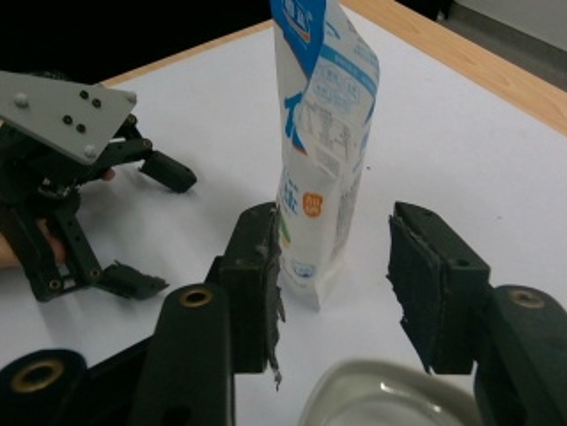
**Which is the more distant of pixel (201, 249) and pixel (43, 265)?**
pixel (201, 249)

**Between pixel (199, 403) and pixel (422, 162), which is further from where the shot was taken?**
pixel (422, 162)

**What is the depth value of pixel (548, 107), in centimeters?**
41

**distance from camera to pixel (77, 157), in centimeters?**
20

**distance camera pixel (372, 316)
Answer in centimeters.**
26

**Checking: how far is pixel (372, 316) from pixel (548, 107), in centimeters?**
33

